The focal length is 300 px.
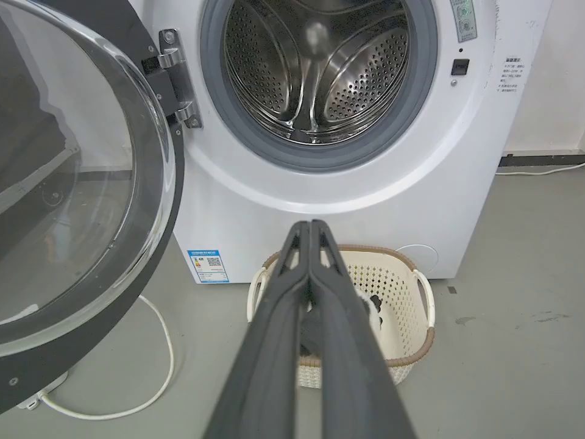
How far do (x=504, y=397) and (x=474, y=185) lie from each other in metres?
0.376

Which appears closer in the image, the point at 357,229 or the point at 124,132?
the point at 124,132

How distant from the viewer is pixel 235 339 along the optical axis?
0.629 metres

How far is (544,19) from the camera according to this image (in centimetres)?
32.9

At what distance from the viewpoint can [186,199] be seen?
560 millimetres

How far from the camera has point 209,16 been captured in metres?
0.390

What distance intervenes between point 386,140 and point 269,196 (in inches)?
9.08

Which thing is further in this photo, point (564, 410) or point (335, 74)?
point (335, 74)

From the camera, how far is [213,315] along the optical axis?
0.681m

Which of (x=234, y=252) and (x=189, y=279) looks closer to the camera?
(x=234, y=252)

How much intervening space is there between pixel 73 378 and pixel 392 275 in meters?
0.664

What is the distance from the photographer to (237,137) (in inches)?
19.49

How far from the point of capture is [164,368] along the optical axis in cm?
60.3

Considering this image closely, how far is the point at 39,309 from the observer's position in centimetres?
30.3

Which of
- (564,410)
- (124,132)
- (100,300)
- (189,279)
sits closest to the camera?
(100,300)

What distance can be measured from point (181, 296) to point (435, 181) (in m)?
0.620

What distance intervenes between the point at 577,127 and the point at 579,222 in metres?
0.392

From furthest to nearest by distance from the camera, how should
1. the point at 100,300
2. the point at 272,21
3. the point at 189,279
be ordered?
the point at 189,279 → the point at 272,21 → the point at 100,300

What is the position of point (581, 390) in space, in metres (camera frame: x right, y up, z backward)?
(0.514, -0.308, -0.469)

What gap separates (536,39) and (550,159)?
2.939 feet

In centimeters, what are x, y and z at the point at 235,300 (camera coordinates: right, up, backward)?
(-13.1, -18.9, -70.5)

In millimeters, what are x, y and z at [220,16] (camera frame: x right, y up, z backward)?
(-95, 267, -387)

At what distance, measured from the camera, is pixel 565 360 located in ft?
1.676
